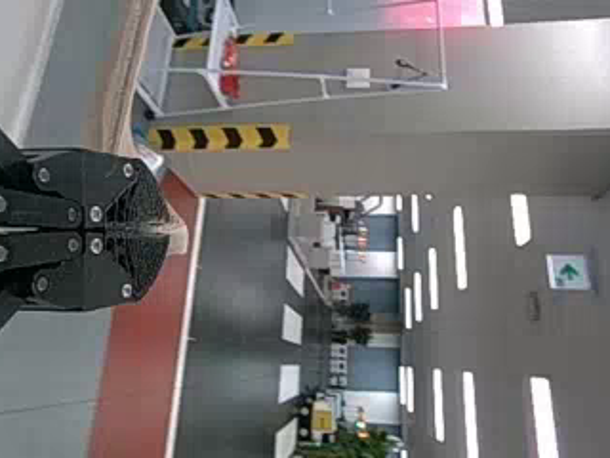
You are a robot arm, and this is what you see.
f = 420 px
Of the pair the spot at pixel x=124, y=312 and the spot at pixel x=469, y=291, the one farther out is the spot at pixel x=469, y=291.
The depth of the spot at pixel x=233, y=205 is three hundred ninety-six centimetres.
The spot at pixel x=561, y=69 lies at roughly two hundred seven centimetres from the camera.
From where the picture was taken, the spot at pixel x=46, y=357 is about one hundred sixty-three centimetres away.
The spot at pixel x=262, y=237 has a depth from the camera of five hundred eleven centimetres.
